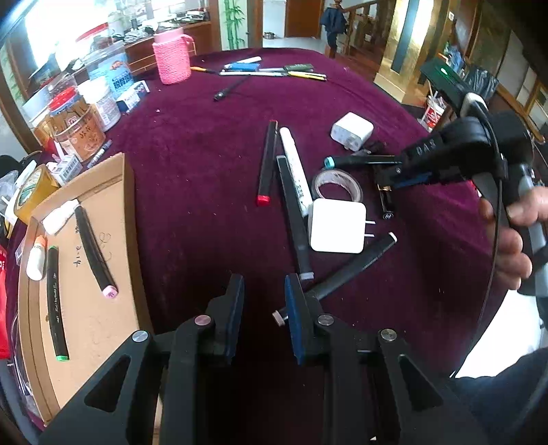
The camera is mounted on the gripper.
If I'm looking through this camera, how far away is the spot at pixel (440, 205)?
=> Approx. 22 centimeters.
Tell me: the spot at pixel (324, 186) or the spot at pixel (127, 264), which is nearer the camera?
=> The spot at pixel (127, 264).
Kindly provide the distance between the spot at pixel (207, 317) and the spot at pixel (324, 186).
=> Approx. 20 centimeters.
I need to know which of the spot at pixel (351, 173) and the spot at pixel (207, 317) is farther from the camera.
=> The spot at pixel (351, 173).
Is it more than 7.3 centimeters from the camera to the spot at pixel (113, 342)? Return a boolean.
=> True
